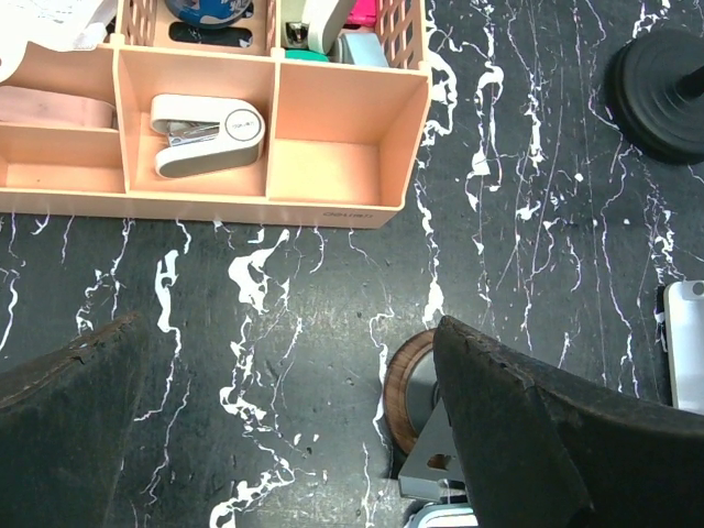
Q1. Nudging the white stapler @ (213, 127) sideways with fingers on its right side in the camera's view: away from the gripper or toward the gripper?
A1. Away from the gripper.

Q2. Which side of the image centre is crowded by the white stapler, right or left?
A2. Left.

